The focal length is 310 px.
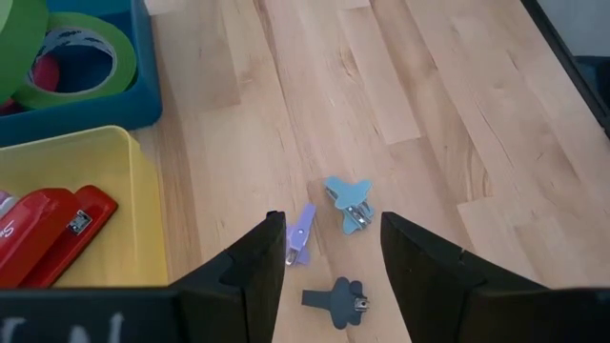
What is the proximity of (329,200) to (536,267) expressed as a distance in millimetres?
203

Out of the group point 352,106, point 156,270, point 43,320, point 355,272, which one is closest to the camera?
point 43,320

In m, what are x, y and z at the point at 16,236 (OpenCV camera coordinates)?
(-0.215, 0.046, 0.225)

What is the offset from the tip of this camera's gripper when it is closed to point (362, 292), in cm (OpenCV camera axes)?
(3.9, 8.6, 16.3)

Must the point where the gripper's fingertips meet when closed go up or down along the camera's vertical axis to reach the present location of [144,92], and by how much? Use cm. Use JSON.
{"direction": "up", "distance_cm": 9.3}

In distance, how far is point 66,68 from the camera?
0.342 m

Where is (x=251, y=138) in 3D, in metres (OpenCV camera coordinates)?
(-0.059, -0.038, 0.323)

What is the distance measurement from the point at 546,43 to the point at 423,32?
0.152m

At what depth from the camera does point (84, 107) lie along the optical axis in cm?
25.9

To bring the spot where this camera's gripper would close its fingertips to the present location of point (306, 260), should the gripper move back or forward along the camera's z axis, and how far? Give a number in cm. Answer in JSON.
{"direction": "forward", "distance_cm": 17.3}

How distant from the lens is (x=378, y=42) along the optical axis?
368mm

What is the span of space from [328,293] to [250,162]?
148 mm

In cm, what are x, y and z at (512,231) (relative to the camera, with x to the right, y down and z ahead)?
(19.9, 5.5, 29.7)

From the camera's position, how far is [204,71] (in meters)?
0.349

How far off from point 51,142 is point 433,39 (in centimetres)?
40.5

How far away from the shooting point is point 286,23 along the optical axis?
37.5 centimetres

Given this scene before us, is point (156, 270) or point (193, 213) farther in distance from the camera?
point (193, 213)

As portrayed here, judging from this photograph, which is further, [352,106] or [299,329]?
[352,106]

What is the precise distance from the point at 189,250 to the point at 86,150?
0.410ft

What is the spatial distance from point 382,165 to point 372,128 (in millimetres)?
43

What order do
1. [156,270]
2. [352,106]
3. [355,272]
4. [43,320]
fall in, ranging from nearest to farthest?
[43,320] < [156,270] < [355,272] < [352,106]

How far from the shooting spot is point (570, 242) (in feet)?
0.967

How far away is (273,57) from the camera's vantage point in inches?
14.06

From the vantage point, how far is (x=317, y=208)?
0.300 meters

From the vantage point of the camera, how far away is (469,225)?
29.8 centimetres

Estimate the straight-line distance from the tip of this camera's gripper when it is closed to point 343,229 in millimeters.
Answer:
187

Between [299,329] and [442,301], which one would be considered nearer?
[442,301]
